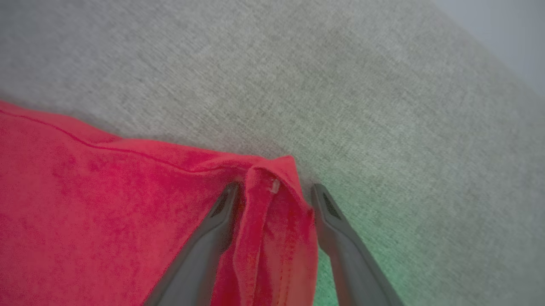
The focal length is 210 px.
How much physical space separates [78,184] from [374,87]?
160mm

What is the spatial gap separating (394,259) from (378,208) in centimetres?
2.7

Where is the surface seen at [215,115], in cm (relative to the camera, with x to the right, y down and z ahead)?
(-2.8, -1.9, 10.6)

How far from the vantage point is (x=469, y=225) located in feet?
0.36

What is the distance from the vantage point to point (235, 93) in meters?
0.11

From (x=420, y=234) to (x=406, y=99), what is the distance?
0.240ft

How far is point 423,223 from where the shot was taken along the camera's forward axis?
109 mm

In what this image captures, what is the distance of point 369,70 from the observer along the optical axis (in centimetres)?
11.6

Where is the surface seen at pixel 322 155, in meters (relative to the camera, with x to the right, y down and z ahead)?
(0.026, 0.001, 0.108)

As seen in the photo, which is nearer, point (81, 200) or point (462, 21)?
point (81, 200)

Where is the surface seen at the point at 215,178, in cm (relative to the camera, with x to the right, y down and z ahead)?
(-2.7, 1.3, 10.3)

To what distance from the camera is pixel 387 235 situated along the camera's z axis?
0.350ft

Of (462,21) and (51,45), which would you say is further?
(462,21)

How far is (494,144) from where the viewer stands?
0.12 meters

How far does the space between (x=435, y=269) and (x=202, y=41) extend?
17.1cm

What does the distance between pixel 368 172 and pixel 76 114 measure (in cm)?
14.9

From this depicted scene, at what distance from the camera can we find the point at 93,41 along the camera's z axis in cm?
10.4

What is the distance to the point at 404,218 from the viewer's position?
10.8cm

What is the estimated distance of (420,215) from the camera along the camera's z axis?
4.31 inches

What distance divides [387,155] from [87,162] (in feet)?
0.50
